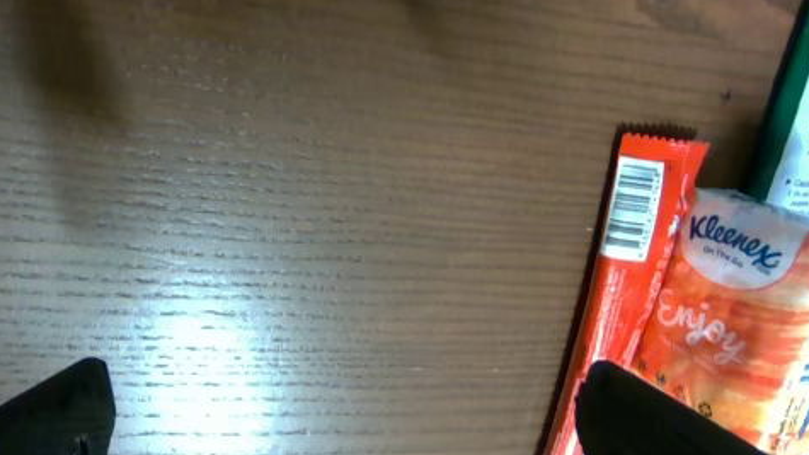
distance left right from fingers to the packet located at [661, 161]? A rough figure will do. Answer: right by 10 centimeters
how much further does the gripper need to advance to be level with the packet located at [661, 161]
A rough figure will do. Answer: ~9 centimeters
